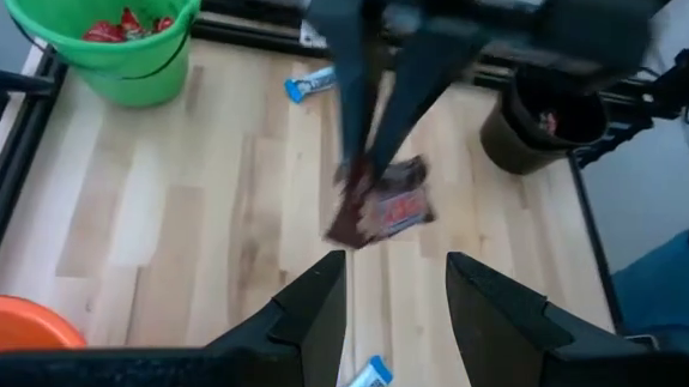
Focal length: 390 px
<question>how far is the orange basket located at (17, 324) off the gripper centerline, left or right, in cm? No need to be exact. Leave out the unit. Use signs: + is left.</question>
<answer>25</answer>
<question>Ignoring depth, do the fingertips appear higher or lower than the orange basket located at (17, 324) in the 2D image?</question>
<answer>higher</answer>
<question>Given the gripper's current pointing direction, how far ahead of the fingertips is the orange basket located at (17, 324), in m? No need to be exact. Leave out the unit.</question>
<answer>0.12</answer>
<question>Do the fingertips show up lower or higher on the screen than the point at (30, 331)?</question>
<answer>higher</answer>
